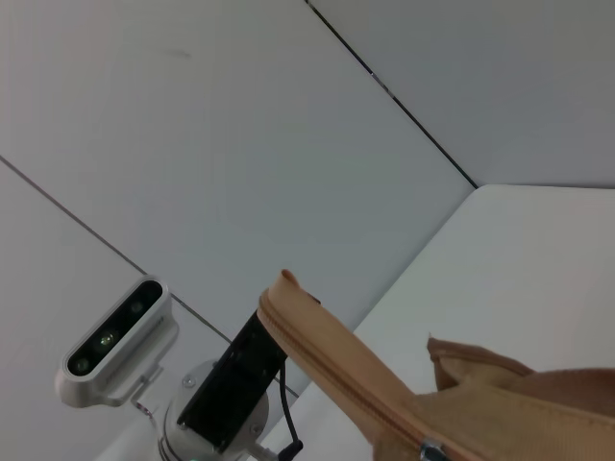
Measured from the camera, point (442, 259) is 754 millimeters away.
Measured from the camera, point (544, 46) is 508 millimeters away.
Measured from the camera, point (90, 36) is 693 millimeters away.
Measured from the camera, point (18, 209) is 695 millimeters away.
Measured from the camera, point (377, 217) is 813 millimeters away.
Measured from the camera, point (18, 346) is 714 millimeters away.
